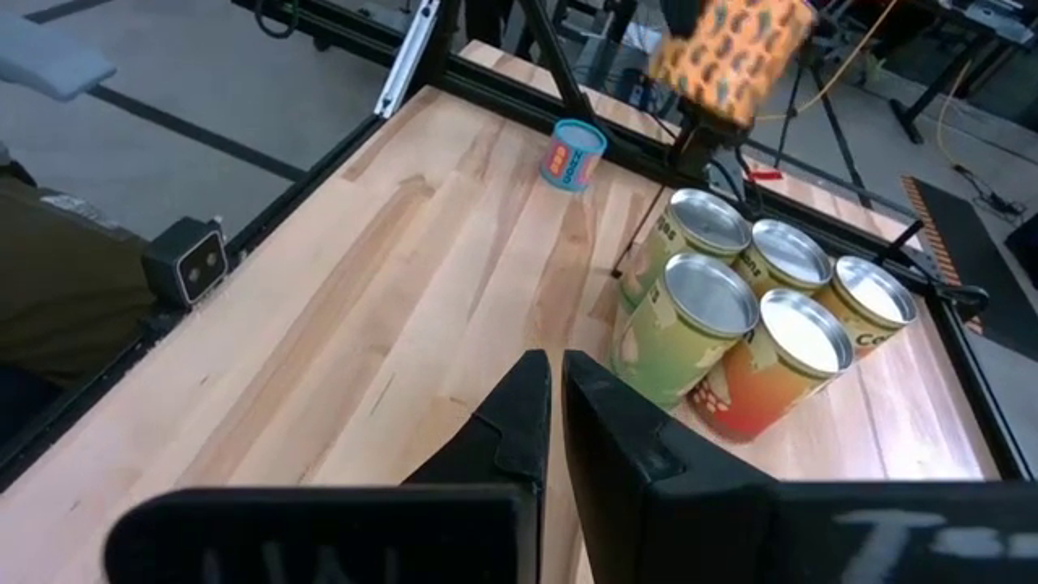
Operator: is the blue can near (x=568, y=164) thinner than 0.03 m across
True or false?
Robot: false
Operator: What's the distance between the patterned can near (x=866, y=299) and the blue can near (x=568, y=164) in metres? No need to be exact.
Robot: 0.33 m
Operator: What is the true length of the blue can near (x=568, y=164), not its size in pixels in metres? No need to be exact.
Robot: 0.08 m
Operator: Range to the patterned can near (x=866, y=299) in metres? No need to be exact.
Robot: 0.39 m
